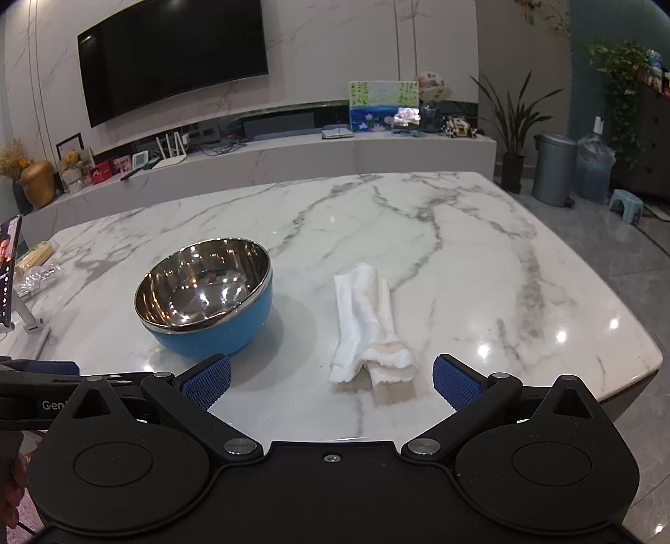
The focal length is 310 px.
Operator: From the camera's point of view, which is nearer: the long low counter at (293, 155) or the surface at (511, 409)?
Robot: The closer one is the surface at (511, 409).
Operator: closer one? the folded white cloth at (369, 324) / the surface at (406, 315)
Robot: The folded white cloth at (369, 324), it seems.
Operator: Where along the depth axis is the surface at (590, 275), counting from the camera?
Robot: Somewhere near 12.3 inches.
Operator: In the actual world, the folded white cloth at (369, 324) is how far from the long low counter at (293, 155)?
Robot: The distance is about 53.7 inches.
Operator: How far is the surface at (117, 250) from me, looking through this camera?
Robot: 18.5 inches or so.
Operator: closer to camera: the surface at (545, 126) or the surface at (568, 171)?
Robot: Going with the surface at (568, 171).
